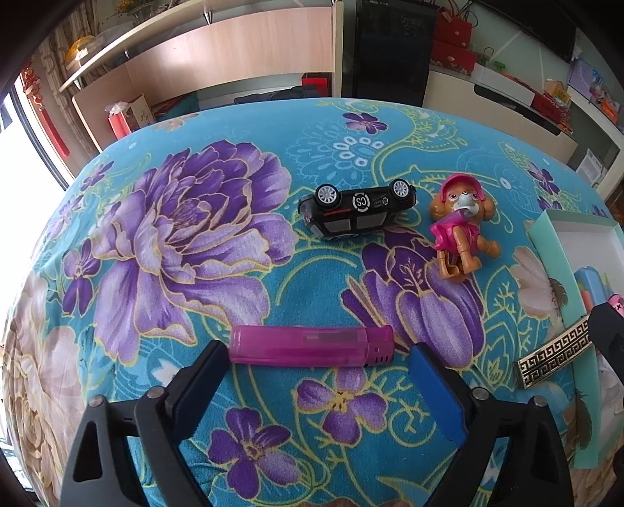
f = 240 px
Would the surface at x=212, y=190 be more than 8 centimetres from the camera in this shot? yes
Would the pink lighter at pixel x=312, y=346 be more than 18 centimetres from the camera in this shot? no
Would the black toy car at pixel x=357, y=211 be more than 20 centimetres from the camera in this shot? no
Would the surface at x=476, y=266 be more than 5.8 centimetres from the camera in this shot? yes
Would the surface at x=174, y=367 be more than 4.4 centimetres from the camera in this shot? yes
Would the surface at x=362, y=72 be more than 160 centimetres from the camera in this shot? no
